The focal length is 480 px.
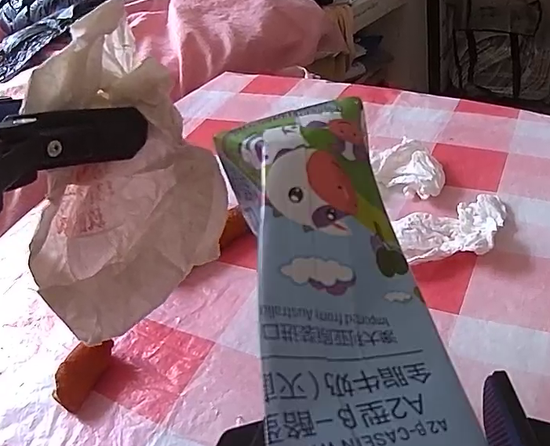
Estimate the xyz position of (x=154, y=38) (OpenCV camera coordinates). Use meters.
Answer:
(-0.173, -0.246, 0.609)

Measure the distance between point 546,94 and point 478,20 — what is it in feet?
1.00

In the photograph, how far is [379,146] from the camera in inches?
14.23

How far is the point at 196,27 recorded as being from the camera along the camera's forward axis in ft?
1.97

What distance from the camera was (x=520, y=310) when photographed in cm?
21.4

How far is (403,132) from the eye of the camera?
373mm

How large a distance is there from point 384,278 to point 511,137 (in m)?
0.29

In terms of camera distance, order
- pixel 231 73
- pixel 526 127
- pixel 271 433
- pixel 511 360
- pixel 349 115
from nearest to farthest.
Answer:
pixel 271 433 < pixel 349 115 < pixel 511 360 < pixel 526 127 < pixel 231 73

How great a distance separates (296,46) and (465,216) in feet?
1.51

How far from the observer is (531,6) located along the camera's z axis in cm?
126.4

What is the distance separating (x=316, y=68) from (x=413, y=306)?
2.165 ft

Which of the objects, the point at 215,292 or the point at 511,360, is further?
the point at 215,292

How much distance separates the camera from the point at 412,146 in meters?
0.33

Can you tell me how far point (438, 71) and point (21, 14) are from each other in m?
1.13

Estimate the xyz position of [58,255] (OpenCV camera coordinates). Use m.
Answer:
(-0.080, 0.010, 0.164)

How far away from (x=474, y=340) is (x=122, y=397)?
6.99 inches

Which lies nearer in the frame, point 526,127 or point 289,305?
point 289,305

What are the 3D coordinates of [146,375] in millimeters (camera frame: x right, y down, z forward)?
(-70, 76, 237)

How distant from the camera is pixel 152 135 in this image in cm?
16.0

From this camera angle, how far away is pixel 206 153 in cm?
15.9

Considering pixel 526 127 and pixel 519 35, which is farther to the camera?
pixel 519 35

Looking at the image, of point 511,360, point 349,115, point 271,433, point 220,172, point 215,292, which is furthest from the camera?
point 215,292

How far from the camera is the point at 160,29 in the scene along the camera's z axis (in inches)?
24.89
